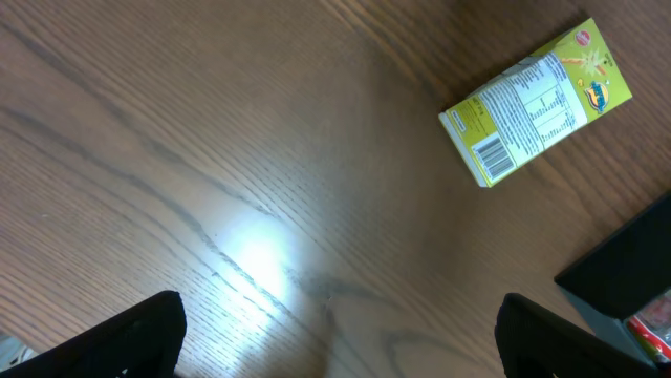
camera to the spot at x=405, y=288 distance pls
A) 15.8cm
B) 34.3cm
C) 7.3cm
B) 34.3cm
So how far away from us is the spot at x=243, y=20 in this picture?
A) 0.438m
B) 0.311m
B) 0.311m
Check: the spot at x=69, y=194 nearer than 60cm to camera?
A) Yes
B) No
A) Yes
